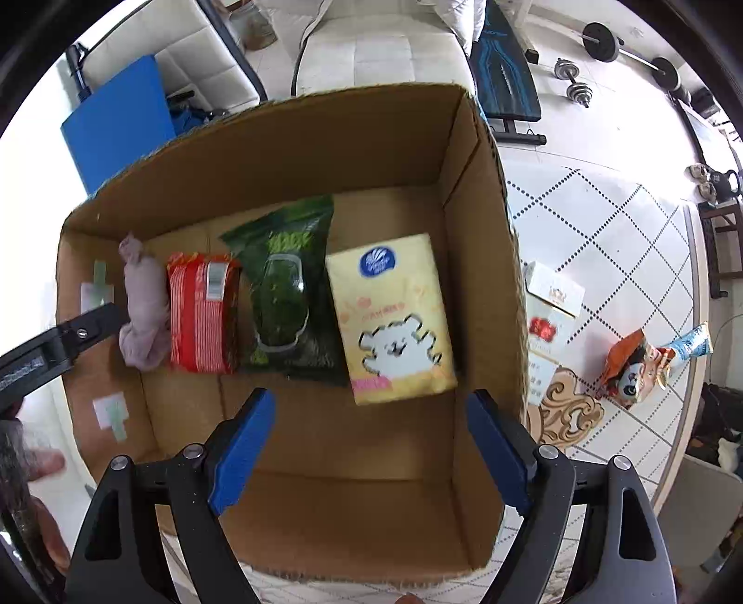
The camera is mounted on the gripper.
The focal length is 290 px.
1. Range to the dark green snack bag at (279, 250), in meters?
About 0.169 meters
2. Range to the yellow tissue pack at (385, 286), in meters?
About 0.161 meters
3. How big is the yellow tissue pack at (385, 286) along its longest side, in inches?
About 3.6 inches
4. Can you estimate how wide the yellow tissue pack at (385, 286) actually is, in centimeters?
About 6.1 centimeters
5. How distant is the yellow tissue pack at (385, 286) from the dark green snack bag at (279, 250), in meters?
About 0.070 meters
